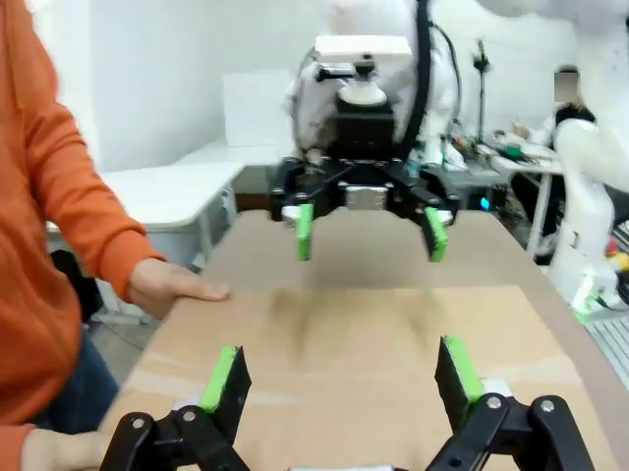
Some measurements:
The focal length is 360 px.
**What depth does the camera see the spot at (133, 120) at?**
163.5 cm

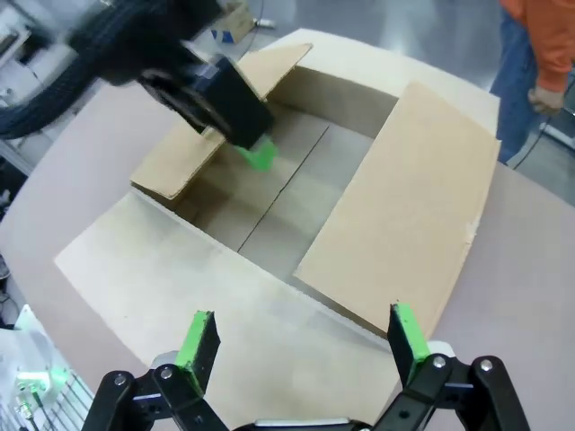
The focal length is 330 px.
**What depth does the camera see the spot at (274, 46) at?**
43.3 cm

